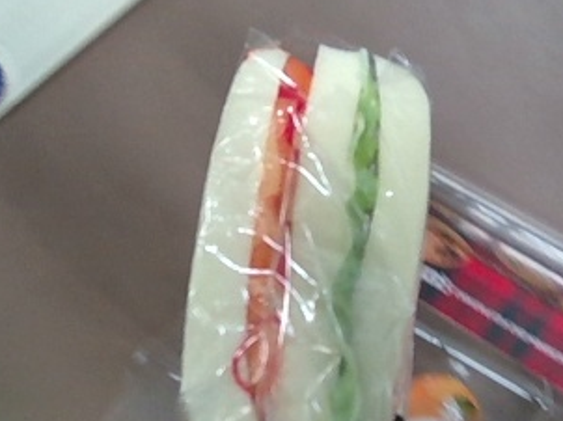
Q1. Point to the sandwich, then give the depth in mm. It may not be in the frame, in which case answer "missing".
A1. (301, 313), 139 mm

